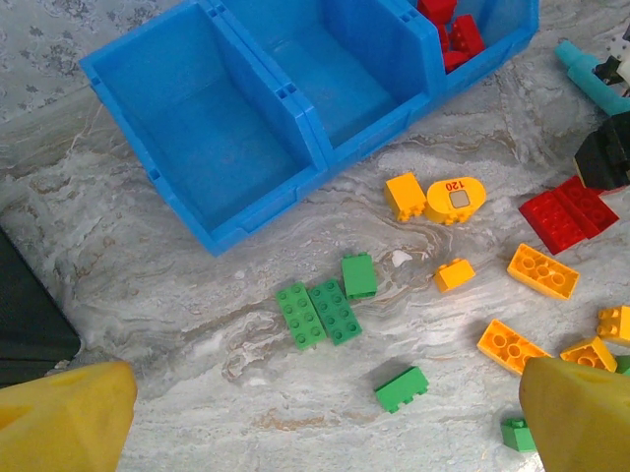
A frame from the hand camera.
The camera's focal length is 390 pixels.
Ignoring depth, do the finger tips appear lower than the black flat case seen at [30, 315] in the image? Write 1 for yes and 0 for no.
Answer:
1.
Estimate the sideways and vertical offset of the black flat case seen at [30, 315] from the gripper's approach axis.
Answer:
The sideways and vertical offset from the gripper's axis to the black flat case seen at [30, 315] is 27.9 cm to the left and 15.2 cm down.
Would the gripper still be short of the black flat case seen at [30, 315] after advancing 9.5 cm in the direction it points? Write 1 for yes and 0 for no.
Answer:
1
